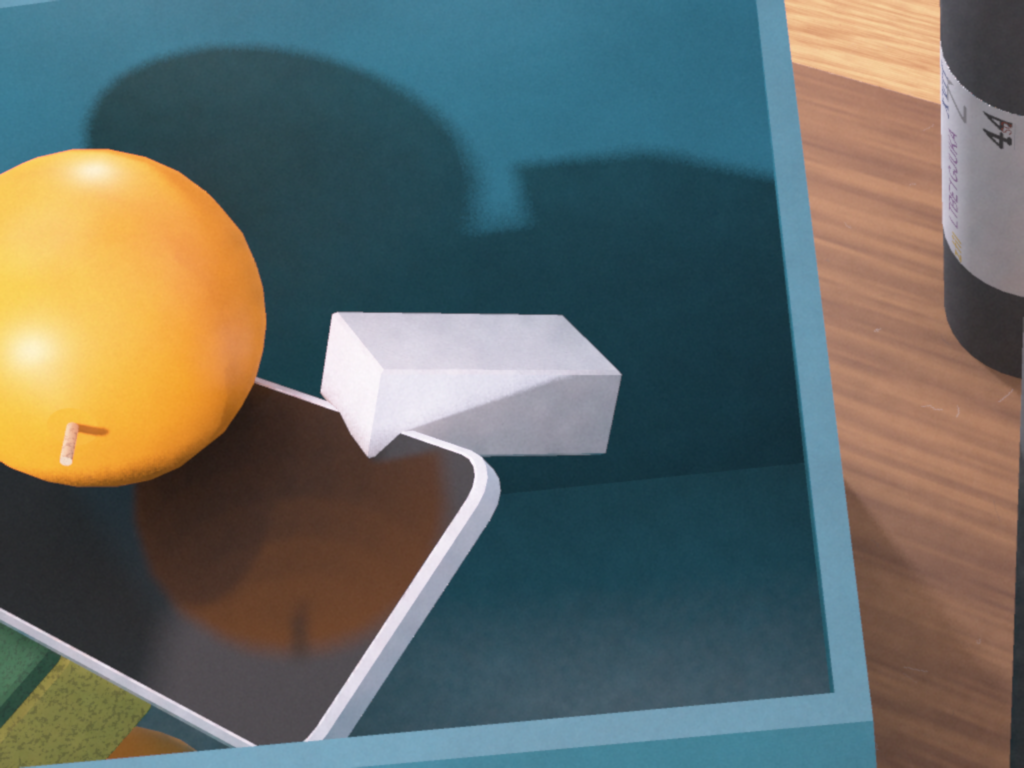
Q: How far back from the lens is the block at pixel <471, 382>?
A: Approx. 48.3 centimeters.
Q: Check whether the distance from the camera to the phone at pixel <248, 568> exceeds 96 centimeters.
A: No.
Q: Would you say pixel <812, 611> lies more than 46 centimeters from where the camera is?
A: Yes.
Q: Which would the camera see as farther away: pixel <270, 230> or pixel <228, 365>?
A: Pixel <270, 230>.
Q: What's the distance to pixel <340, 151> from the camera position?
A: Approx. 55.1 centimeters.
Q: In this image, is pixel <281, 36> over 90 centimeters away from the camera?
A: No.
